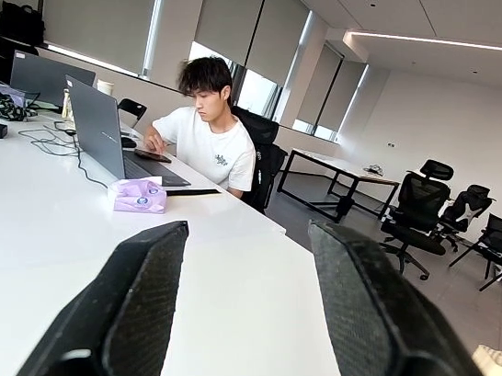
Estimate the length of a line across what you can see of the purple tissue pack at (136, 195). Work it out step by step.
Real size ~ 7.6 cm
Opposite edges: (136, 211), (137, 179)
Size in pixels = sqrt((137 - 136)**2 + (211 - 179)**2) = 32 px
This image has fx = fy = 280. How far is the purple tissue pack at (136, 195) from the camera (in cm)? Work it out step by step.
Depth = focal length * real size / size in pixels = 280 * 7.6 / 32 = 66.5 cm
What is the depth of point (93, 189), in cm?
70.2
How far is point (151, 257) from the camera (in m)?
0.070
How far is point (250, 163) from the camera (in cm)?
113.5
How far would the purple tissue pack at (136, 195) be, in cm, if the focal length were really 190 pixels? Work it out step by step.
Depth = focal length * real size / size in pixels = 190 * 7.6 / 32 = 45.1 cm
